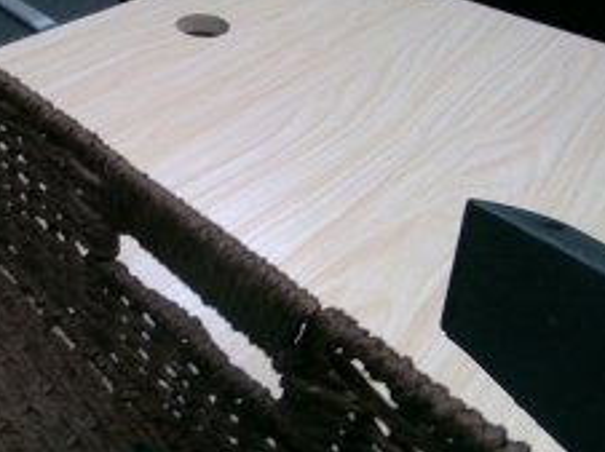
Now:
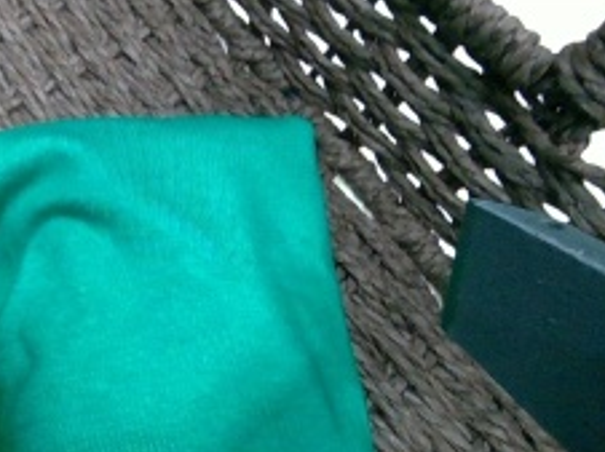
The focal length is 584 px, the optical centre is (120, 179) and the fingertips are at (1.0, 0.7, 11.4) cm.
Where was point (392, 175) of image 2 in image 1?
out of view
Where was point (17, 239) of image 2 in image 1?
out of view
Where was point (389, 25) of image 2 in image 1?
[199, 380]
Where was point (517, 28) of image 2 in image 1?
[254, 387]
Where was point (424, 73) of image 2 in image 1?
[226, 412]
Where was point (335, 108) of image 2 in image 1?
[189, 433]
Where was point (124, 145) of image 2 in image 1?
out of view
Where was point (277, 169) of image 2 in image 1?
out of view
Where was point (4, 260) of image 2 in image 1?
out of view
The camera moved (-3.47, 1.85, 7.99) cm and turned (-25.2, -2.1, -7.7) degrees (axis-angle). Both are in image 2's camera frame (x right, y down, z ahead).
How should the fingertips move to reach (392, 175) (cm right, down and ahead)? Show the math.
Match in image 1: out of view, so can't triangulate
Depth: about 17.0 cm
Right of the camera = (x - centre x) * depth / focal length = (392 - 120) * 17.0 / 584 = 7.9 cm
Down from the camera = (y - centre y) * depth / focal length = (175 - 179) * 17.0 / 584 = -0.1 cm
Offset = (right, down, depth) - fingertips = (7.9, -0.1, 17.0) - (1.0, 0.7, 11.4) = (6.9, -0.8, 5.6) cm
If I closed now, would that point be between the fingertips? no
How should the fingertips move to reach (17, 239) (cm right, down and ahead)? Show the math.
Match in image 1: out of view, so can't triangulate
Depth: about 12.6 cm
Right of the camera = (x - centre x) * depth / focal length = (17 - 120) * 12.6 / 584 = -2.2 cm
Down from the camera = (y - centre y) * depth / focal length = (239 - 179) * 12.6 / 584 = 1.3 cm
Offset = (right, down, depth) - fingertips = (-2.2, 1.3, 12.6) - (1.0, 0.7, 11.4) = (-3.2, 0.6, 1.2) cm
If I closed now, would that point be between the fingertips? maybe
